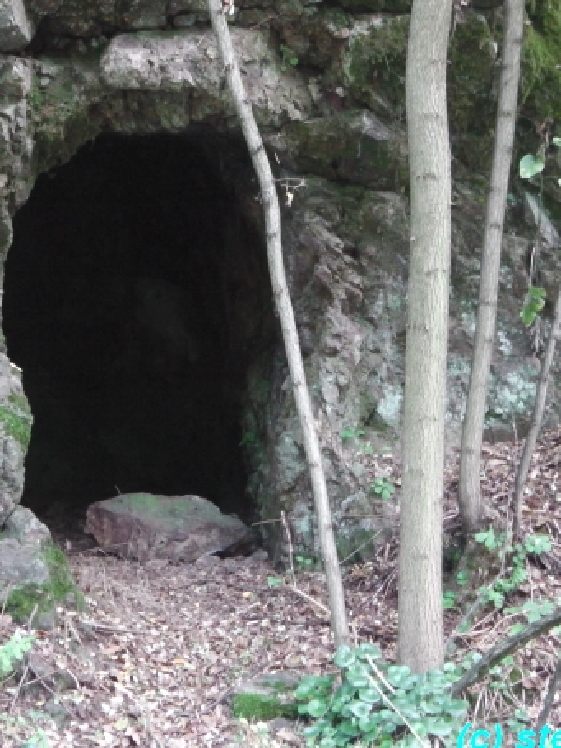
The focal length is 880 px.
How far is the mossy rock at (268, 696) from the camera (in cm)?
423.8
